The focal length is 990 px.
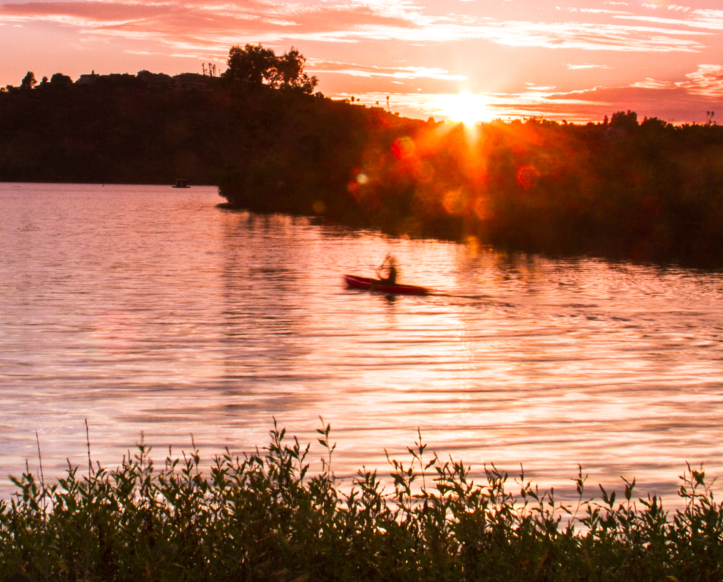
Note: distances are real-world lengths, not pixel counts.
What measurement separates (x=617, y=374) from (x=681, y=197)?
4324 centimetres

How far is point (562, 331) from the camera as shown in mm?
27759

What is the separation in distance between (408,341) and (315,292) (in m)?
11.5

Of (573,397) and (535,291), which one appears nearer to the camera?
(573,397)

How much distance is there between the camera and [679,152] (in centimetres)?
7108

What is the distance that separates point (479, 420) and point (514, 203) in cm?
5684

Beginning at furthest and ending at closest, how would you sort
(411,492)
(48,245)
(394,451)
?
(48,245), (394,451), (411,492)

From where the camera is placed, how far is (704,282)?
40.1 meters

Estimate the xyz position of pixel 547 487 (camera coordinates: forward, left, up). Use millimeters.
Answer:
(12394, -2305, -2420)

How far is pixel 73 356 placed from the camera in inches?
886

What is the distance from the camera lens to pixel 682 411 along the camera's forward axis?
1759cm

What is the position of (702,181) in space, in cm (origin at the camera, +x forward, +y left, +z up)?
(6106, -2113, 682)

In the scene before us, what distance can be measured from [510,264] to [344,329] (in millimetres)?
21930

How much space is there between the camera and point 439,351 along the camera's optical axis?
24.3 metres

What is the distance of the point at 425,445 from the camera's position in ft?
34.6

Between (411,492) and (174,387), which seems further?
(174,387)

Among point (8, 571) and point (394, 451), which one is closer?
point (8, 571)

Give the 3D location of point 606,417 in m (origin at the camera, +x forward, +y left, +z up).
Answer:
(16.98, -4.17, -2.14)

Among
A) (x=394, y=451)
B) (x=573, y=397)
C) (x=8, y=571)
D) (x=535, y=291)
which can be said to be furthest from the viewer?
(x=535, y=291)

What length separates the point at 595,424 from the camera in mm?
16392

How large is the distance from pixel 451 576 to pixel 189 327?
858 inches

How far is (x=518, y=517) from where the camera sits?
7882 mm

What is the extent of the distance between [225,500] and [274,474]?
0.45 metres
